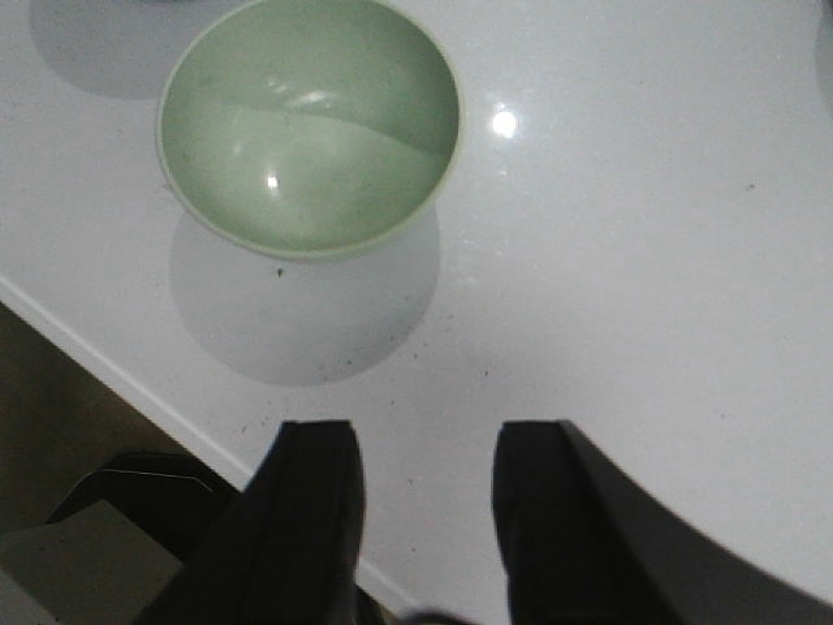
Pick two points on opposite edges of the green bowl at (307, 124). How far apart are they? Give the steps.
Actual span: about 12.8 cm
Edges: (158, 128), (457, 128)
Span in pixels = 457 - 158 = 299 px
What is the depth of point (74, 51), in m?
0.363
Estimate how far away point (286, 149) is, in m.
0.339
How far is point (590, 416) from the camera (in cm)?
30.2
